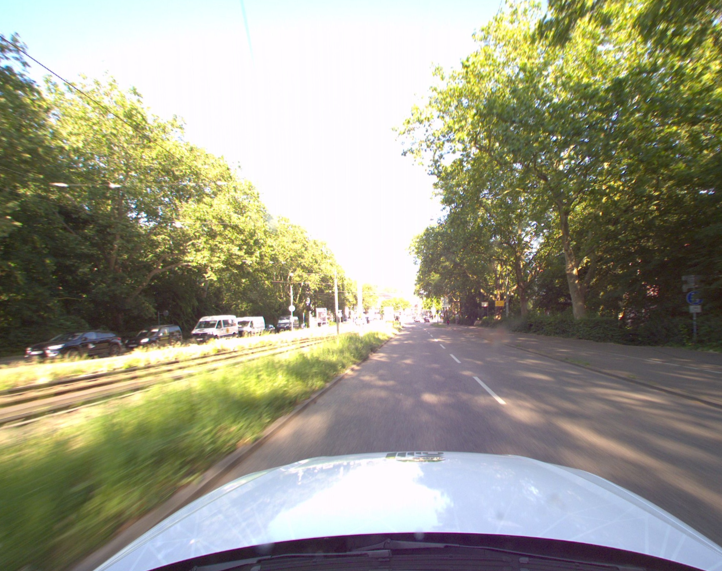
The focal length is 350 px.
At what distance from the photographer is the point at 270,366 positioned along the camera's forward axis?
6586 millimetres

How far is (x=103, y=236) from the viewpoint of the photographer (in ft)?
101

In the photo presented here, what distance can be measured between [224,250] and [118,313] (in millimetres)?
9223

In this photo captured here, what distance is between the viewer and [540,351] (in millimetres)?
13949

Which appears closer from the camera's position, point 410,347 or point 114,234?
point 410,347

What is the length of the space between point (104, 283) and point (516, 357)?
111ft

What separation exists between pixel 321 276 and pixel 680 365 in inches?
2560

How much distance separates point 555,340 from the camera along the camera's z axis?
1880cm

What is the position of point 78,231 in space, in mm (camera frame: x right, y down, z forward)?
(-20511, -3734, 29867)

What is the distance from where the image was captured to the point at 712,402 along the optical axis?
205 inches

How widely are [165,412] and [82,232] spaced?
32.0m

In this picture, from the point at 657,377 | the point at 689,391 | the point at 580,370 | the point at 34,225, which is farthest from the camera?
the point at 34,225

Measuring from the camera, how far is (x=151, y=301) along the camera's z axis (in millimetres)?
33220

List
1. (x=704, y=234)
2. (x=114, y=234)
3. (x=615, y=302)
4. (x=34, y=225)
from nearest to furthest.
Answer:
(x=704, y=234), (x=615, y=302), (x=34, y=225), (x=114, y=234)

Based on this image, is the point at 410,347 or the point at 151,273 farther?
the point at 151,273

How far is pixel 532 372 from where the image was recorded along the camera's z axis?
9219 millimetres

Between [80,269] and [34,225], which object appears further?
[80,269]

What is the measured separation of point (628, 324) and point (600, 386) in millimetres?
18907

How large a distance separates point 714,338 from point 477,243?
16.8 meters

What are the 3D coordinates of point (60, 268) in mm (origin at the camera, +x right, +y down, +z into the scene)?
(-20811, -1011, 28429)

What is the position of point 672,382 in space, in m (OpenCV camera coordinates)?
(6.73, 2.04, 6.64)

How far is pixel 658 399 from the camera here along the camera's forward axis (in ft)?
18.7

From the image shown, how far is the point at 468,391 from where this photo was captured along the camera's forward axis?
22.8 feet
